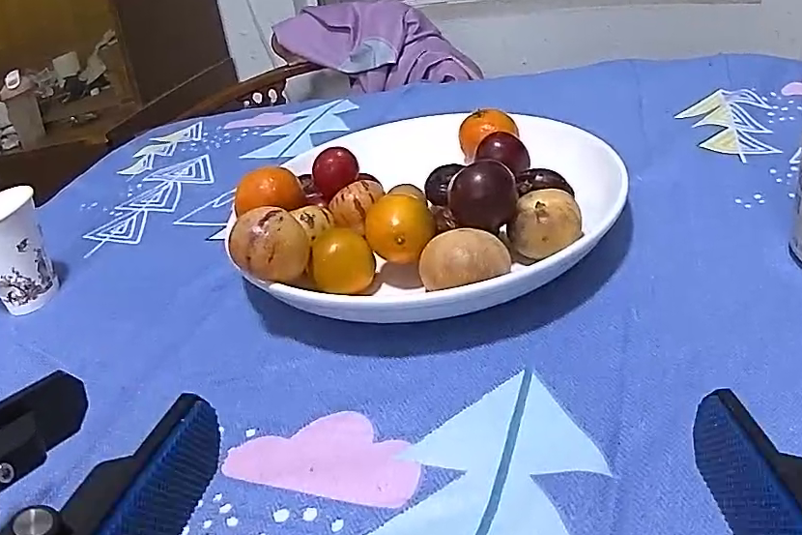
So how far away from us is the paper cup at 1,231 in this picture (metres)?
roughly 0.342 metres
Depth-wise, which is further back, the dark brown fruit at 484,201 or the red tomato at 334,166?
the red tomato
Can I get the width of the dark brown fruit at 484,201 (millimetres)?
roughly 36 millimetres
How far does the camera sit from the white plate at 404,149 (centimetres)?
roughly 47.9 centimetres
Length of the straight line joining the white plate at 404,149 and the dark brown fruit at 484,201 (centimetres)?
roughly 18.6 centimetres
